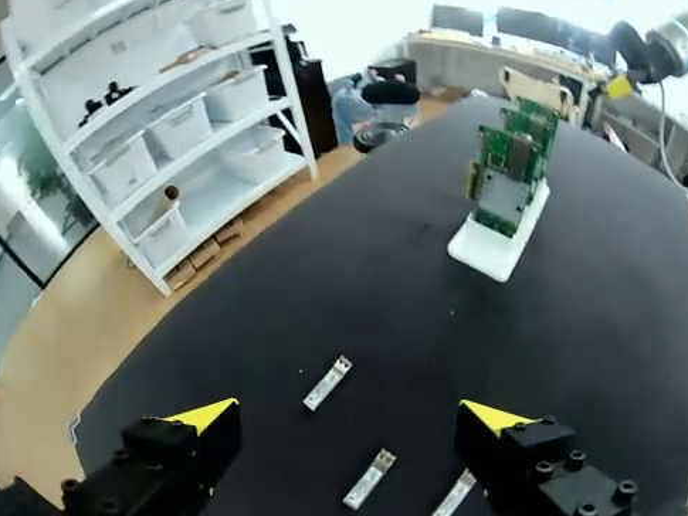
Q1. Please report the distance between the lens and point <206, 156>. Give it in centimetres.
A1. 169.6

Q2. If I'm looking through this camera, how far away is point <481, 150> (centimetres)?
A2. 25.8

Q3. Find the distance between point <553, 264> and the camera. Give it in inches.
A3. 11.9

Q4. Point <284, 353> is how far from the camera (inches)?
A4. 11.2

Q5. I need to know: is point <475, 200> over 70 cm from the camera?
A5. No

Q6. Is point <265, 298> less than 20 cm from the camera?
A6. No

